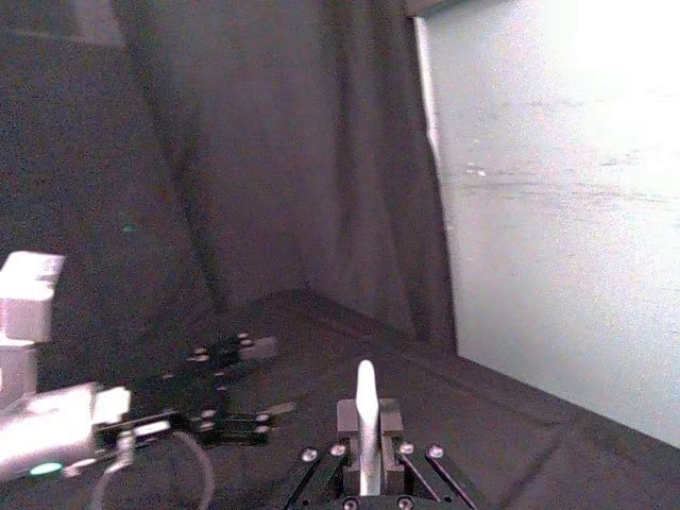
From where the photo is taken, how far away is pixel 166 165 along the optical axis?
0.72 meters

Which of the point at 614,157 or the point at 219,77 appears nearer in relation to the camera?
the point at 614,157

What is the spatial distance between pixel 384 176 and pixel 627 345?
51.4 centimetres

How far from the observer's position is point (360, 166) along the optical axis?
0.84 m

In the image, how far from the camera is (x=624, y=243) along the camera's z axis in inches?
24.43

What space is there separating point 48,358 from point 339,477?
0.76 metres

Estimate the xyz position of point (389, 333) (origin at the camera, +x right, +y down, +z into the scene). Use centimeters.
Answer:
(7.5, 11.6, 62.8)

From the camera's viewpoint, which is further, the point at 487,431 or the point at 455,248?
the point at 455,248

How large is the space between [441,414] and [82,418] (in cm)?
33.2

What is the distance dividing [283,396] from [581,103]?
1.943ft

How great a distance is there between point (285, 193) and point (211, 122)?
18.7 centimetres

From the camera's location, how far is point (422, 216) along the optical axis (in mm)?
856

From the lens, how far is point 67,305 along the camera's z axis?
69.1 cm

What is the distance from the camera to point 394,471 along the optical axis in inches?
4.97

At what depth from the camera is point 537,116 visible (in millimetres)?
668

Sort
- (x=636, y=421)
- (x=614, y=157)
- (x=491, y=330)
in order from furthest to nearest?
(x=491, y=330) → (x=636, y=421) → (x=614, y=157)

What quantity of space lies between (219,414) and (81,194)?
1.691ft

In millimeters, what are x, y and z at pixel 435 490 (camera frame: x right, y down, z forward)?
(27, 65, 115)

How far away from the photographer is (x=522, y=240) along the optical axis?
758mm

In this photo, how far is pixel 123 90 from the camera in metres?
0.66

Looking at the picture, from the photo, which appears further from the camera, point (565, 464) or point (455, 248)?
point (455, 248)

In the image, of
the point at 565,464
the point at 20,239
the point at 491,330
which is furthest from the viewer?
the point at 491,330

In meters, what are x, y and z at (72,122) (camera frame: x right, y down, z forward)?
(-0.411, -0.205, 0.639)
